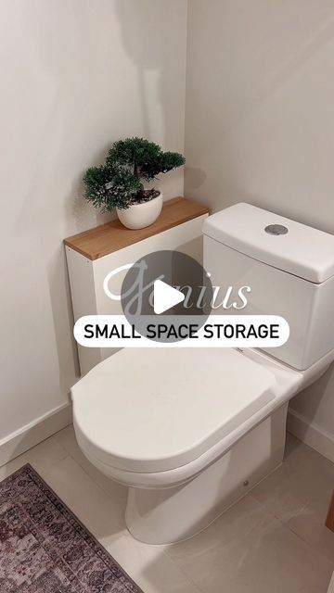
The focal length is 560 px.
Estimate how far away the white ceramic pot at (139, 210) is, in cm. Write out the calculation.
Opposite edges: (118, 218), (162, 199)
Actual size ≈ 13.3 cm
Size in the image = √((162 - 118)² + (218 - 199)²) = 48 px
Depth = focal length × actual size / size in the image = 560 × 13.3 / 48 = 155.2 cm
